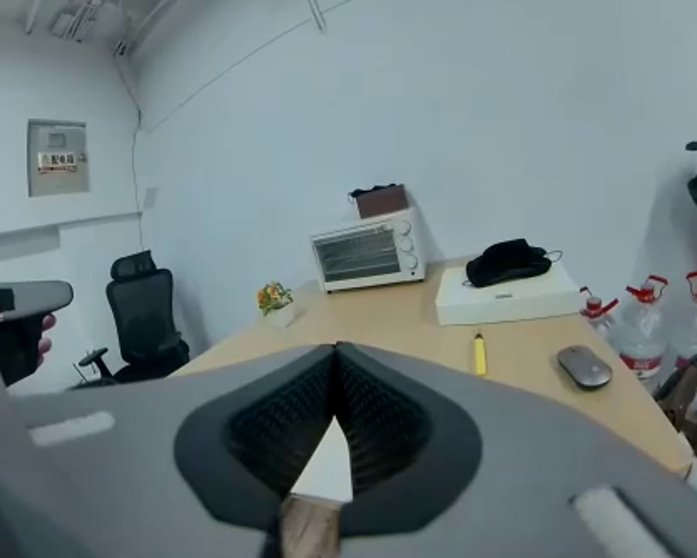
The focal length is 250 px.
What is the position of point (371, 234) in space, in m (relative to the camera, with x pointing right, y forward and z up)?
(0.085, 0.899, 0.158)

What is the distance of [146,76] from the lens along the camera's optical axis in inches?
51.55

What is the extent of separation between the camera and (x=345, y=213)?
1176mm

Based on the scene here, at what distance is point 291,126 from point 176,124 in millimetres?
1045

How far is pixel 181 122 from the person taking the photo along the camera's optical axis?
135.1 centimetres

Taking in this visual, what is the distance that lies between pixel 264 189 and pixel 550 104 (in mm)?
1435

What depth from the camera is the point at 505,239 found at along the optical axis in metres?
0.977

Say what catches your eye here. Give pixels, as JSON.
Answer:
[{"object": "notebook", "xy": [326, 471]}]

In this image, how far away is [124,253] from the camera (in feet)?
5.032

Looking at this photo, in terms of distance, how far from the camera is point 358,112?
98.4 cm

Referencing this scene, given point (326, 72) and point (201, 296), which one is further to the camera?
point (201, 296)

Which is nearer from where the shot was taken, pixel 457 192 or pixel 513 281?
pixel 513 281

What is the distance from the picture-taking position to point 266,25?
93.9cm

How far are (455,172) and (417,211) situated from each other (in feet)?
0.764

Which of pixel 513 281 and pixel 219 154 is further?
pixel 219 154

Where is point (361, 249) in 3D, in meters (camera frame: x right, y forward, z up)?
(0.050, 0.936, 0.107)

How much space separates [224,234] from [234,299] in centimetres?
45.1

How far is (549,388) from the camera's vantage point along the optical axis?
32.6cm
